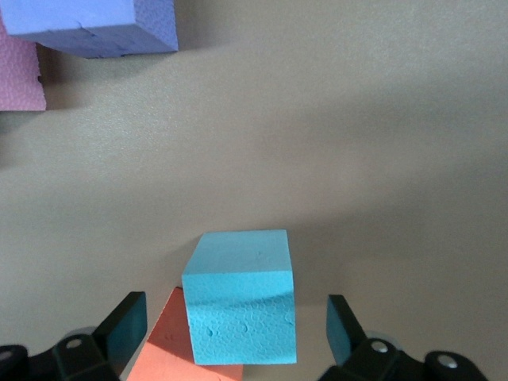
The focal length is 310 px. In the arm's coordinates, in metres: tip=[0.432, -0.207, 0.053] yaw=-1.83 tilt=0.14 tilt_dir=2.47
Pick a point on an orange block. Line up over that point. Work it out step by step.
Orange block: at (167, 359)
Where the gripper would land: (237, 309)
Error right in the picture ≈ -0.042 m
Error up in the picture ≈ -0.035 m
Picture right, in the arm's axes = (cos(yaw), sin(yaw)) = (cos(-1.83), sin(-1.83)) = (-0.256, -0.967)
Picture up, in the arm's axes = (-sin(yaw), cos(yaw)) = (0.967, -0.256)
Move = error right × picture right + error up × picture up = -0.042 × (-0.256, -0.967) + (-0.035) × (0.967, -0.256) = (-0.023, 0.050) m
Goal = tip + move = (0.432, -0.207) + (-0.023, 0.050) = (0.409, -0.157) m
Distance to move = √((-0.023)² + 0.050²) = 0.055 m
Lined up to begin with (within 0.02 m)? 0.055 ≥ 0.02, so no
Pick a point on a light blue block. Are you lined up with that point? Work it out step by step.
Light blue block: at (236, 278)
Where the gripper would land: (237, 309)
Error right in the picture ≈ 0.000 m
Error up in the picture ≈ 0.018 m
Picture right, in the arm's axes = (cos(yaw), sin(yaw)) = (cos(-1.83), sin(-1.83)) = (-0.256, -0.967)
Picture up, in the arm's axes = (-sin(yaw), cos(yaw)) = (0.967, -0.256)
Move = error right × picture right + error up × picture up = 0.000 × (-0.256, -0.967) + 0.018 × (0.967, -0.256) = (0.017, -0.005) m
Goal = tip + move = (0.432, -0.207) + (0.017, -0.005) = (0.449, -0.212) m
Distance to move = √(0.017² + (-0.005)²) = 0.018 m
Lined up (within 0.02 m)? 0.018 < 0.02, so yes
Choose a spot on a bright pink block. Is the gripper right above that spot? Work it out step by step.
Bright pink block: at (21, 94)
Where the gripper would land: (237, 309)
Error right in the picture ≈ -0.134 m
Error up in the picture ≈ 0.118 m
Picture right, in the arm's axes = (cos(yaw), sin(yaw)) = (cos(-1.83), sin(-1.83)) = (-0.256, -0.967)
Picture up, in the arm's axes = (-sin(yaw), cos(yaw)) = (0.967, -0.256)
Move = error right × picture right + error up × picture up = -0.134 × (-0.256, -0.967) + 0.118 × (0.967, -0.256) = (0.148, 0.099) m
Goal = tip + move = (0.432, -0.207) + (0.148, 0.099) = (0.580, -0.108) m
Distance to move = √(0.148² + 0.099²) = 0.178 m
Lined up (within 0.02 m)? 0.178 ≥ 0.02, so no
